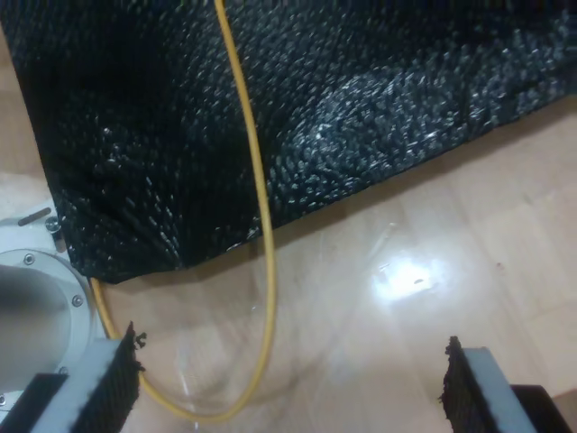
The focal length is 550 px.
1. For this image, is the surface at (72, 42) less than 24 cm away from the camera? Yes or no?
No
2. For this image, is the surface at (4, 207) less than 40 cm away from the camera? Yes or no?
No
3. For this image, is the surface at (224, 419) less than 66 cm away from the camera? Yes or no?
Yes
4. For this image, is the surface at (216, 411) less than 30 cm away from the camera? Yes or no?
No
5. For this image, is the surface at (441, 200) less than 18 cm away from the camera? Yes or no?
No
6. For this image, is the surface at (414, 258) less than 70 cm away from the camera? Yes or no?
Yes
